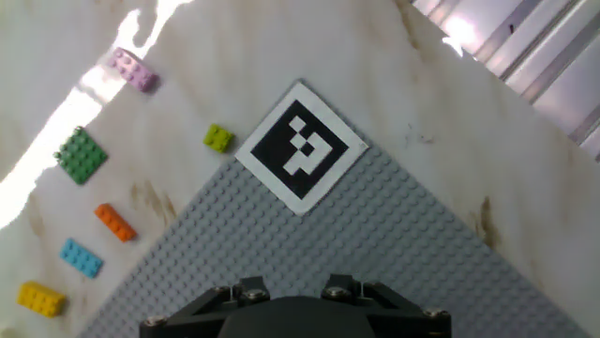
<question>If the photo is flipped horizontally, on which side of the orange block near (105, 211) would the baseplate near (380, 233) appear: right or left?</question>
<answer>left</answer>
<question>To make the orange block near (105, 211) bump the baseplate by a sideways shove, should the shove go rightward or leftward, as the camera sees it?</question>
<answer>rightward</answer>
